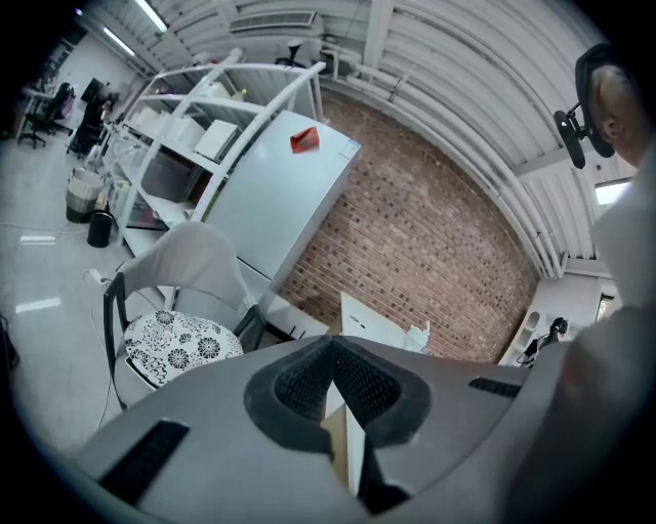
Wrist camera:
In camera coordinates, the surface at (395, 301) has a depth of 140 cm.
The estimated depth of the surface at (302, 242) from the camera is 98 cm.
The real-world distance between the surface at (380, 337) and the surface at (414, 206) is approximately 122 cm.
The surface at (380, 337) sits 72 cm from the camera.
